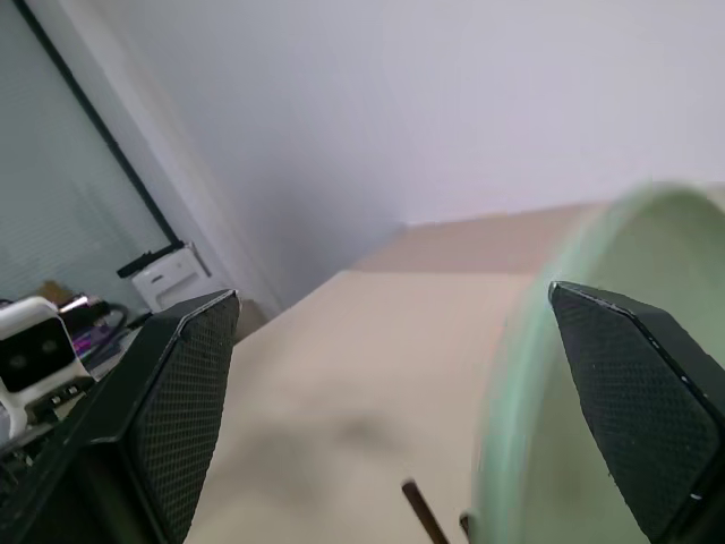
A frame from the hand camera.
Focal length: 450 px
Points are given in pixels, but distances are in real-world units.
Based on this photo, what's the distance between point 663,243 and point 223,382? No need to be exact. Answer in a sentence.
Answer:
distance from point 663,243 to point 223,382 is roughly 0.14 m
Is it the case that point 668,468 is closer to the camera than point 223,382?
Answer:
Yes
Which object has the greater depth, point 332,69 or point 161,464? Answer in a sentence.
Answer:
Comparing point 332,69 with point 161,464, the object at greater depth is point 332,69.
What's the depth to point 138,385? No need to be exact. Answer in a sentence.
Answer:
The camera is separated from point 138,385 by 0.06 m.
